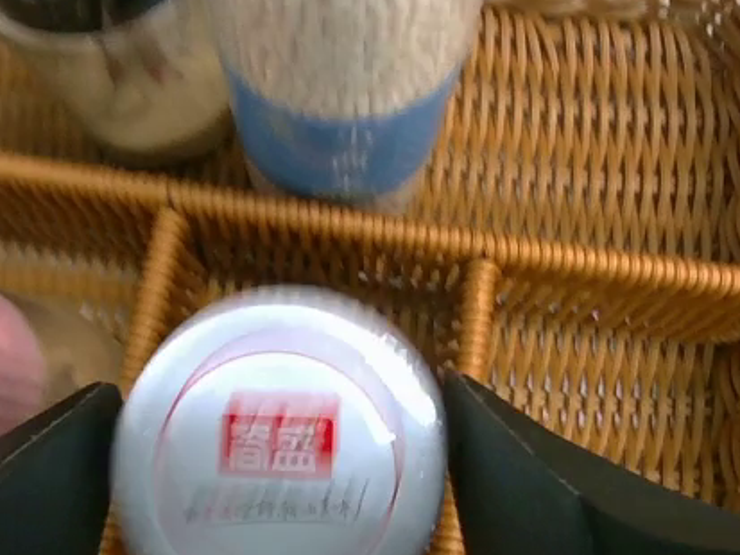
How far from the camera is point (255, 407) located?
12.4 centimetres

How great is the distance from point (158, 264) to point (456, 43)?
91 millimetres

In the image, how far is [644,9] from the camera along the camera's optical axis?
256mm

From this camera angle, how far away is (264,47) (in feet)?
0.441

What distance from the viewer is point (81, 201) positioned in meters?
0.188

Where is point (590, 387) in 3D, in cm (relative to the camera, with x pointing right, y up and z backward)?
(7.0, -3.5, -23.0)

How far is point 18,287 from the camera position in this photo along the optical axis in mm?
225

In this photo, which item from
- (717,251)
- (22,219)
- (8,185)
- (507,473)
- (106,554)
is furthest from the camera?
(717,251)

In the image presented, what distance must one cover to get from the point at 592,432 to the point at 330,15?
0.161 meters

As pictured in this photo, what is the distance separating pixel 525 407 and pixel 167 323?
0.117m

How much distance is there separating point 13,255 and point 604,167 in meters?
0.203

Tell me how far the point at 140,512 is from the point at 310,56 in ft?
0.293

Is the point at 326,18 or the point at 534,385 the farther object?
the point at 534,385

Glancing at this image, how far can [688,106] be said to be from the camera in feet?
0.833

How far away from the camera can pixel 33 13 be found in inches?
5.94

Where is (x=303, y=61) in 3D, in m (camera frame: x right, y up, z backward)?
(-0.013, 0.041, -0.134)

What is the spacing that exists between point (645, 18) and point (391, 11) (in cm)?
17.3

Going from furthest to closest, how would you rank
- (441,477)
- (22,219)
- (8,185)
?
(22,219) > (8,185) > (441,477)

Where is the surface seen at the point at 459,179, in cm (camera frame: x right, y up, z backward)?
(3.0, 3.3, -24.6)

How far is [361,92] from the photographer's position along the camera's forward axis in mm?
143

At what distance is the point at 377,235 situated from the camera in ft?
0.606

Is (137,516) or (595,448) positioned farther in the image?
(595,448)

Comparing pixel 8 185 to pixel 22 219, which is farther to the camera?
pixel 22 219
